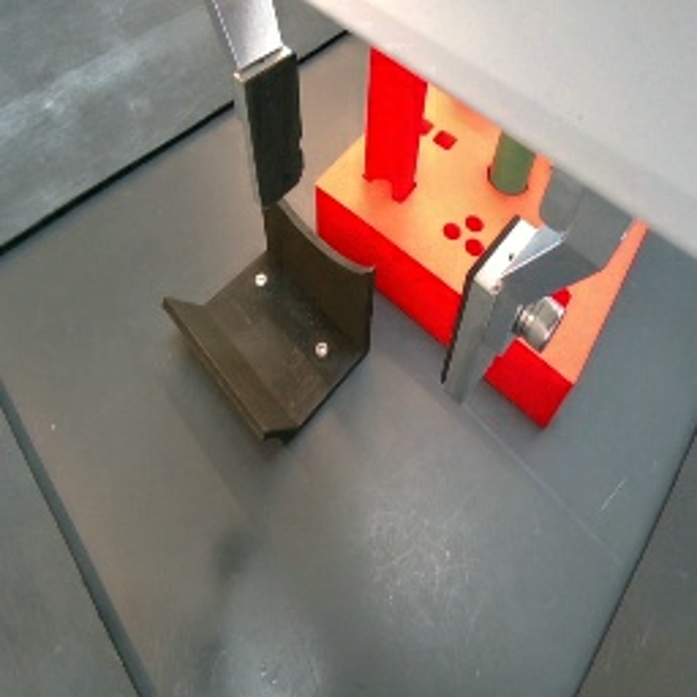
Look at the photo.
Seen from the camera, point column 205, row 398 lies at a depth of 0.33 metres.
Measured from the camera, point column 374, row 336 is 0.35 metres away.
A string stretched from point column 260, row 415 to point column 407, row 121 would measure 0.19 metres.
